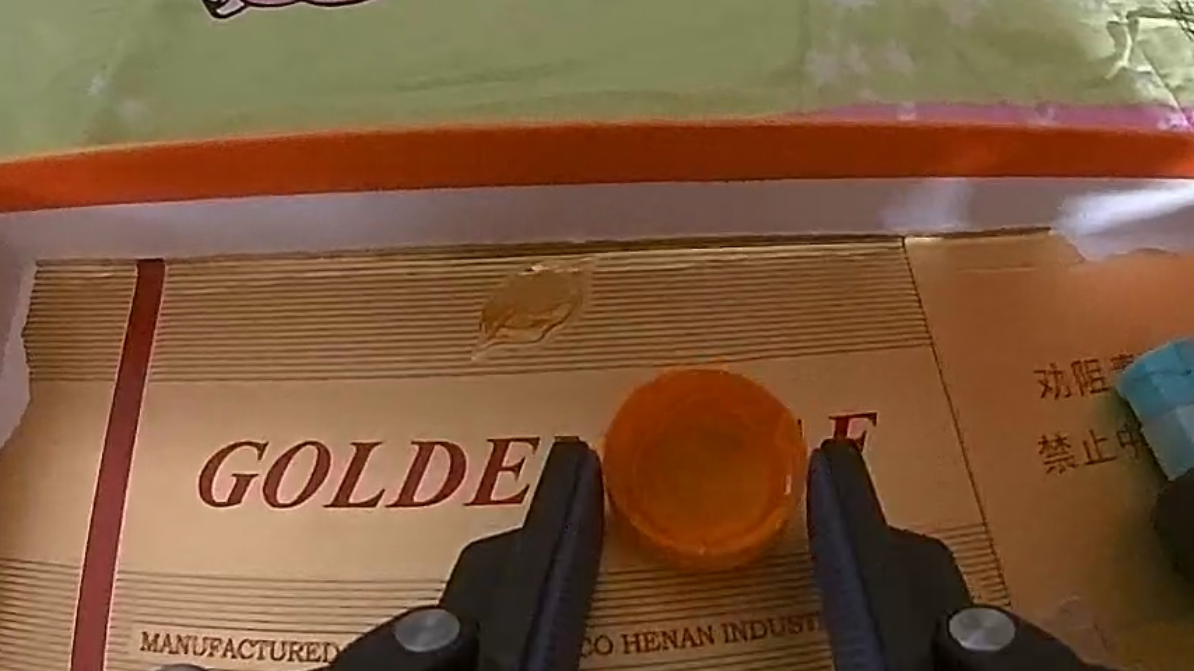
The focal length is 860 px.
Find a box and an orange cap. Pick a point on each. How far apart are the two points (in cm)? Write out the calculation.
Box: at (638, 153), depth: about 13.7 cm
Orange cap: at (710, 467), depth: about 12.6 cm
Gap in the image plane: about 4.9 cm
Depth gap = 13.7 - 12.6 = 1.1 cm
Total distance = sqrt(gap in the image plane^2 + depth gap^2) = sqrt(4.9^2 + 1.1^2) = 5.0 cm
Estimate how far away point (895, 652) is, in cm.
7.8
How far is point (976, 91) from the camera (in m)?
0.200
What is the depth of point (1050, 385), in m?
0.154
